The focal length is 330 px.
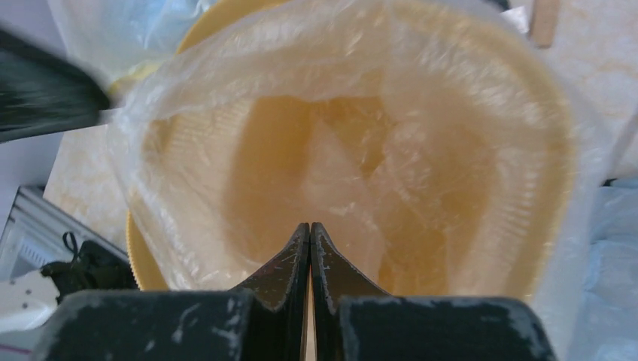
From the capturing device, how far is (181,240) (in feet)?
0.662

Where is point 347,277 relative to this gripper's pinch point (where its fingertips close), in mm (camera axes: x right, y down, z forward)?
(11, 4, -64)

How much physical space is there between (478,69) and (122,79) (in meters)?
0.588

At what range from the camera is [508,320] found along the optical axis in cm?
3.2

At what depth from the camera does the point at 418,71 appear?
17.7 cm

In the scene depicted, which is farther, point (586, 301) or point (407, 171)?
point (586, 301)

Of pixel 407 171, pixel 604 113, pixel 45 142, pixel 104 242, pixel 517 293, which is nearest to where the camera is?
pixel 517 293

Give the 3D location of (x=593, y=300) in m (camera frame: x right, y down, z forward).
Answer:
(0.316, 0.135, 0.370)

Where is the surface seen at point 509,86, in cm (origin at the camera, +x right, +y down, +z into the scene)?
(9.7, -4.9, 16.5)

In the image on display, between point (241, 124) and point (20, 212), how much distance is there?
28.07 inches

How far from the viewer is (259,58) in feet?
0.600

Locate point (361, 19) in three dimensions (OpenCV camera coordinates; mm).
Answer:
(22, -84, 166)

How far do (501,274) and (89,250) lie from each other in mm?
696

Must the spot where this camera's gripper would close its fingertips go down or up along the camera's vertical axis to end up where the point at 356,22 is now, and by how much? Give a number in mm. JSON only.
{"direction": "up", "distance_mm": 103}

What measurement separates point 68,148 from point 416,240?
2.298ft

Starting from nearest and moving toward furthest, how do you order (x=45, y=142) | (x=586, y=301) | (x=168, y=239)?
(x=168, y=239) → (x=586, y=301) → (x=45, y=142)

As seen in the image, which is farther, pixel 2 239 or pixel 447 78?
pixel 2 239

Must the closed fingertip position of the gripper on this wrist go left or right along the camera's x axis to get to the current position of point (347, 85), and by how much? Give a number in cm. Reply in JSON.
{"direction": "right", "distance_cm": 2.1}

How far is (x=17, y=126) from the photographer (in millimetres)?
88

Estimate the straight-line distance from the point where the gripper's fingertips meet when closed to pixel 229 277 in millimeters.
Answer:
79

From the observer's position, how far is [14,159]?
0.652 metres

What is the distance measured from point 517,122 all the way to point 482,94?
2.4 cm

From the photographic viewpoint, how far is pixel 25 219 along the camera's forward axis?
67.1cm

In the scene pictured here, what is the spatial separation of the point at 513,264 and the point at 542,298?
0.90 inches

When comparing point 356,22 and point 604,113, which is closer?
point 356,22

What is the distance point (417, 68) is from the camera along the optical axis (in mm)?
176

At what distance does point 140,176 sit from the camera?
0.678ft
